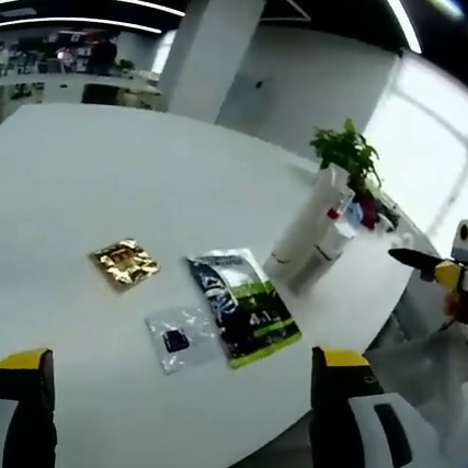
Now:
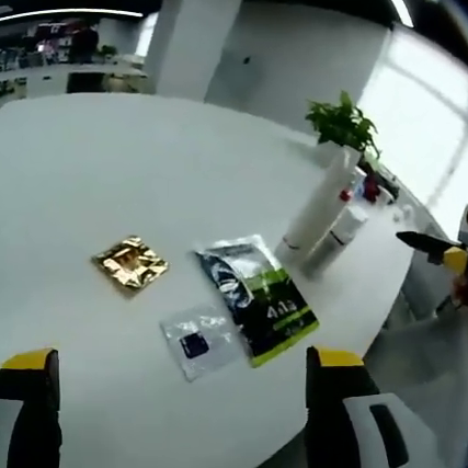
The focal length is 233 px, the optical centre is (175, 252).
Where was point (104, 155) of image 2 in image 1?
[111, 164]
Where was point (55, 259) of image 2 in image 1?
[56, 251]
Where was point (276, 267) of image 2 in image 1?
[263, 280]
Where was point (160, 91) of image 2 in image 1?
[172, 109]
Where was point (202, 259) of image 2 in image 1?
[192, 265]
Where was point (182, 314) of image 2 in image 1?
[168, 312]
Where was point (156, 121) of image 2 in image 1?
[164, 137]
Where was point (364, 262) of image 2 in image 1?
[355, 284]
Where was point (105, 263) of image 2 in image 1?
[102, 259]
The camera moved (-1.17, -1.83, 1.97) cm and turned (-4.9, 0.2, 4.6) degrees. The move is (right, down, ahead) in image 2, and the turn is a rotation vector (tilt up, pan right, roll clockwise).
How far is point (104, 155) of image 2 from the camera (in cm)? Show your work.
In image 1: (111, 164)
Lens distortion: too large to triangulate
Depth by eye ≈ 39.8 cm
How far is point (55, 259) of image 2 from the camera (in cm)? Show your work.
In image 1: (56, 251)
Lens distortion: too large to triangulate
Depth by eye ≈ 22.8 cm
